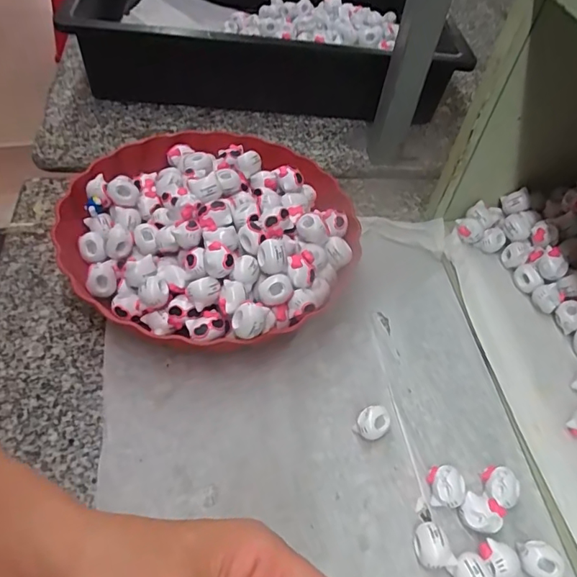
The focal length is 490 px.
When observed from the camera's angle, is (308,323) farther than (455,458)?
Yes

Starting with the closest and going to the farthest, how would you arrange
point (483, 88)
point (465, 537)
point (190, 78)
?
point (465, 537) → point (483, 88) → point (190, 78)

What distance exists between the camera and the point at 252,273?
368mm

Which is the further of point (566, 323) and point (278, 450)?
point (566, 323)

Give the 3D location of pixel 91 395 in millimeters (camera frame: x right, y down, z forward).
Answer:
(-141, 76, 352)

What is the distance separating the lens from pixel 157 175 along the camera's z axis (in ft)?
1.507

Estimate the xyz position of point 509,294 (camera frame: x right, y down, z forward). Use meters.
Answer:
(0.195, 0.005, 0.435)

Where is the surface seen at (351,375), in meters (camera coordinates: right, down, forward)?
(0.049, 0.068, 0.383)

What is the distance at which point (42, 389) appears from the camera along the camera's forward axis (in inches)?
13.78

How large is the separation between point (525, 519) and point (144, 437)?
0.263m

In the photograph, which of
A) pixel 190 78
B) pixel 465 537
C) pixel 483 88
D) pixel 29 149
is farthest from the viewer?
pixel 29 149

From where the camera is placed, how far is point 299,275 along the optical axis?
1.233 feet

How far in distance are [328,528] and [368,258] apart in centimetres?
24.2

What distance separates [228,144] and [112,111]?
0.169 m

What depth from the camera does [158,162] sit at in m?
0.466

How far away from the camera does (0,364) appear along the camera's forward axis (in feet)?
1.178

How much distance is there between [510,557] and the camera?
0.293 m

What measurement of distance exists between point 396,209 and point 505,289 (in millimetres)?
143

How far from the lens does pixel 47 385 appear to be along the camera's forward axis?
352mm

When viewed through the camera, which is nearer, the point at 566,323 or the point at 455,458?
the point at 455,458

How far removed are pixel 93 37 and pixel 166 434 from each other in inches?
16.02

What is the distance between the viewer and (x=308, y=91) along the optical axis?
0.588 m

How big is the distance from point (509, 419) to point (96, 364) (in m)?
0.313
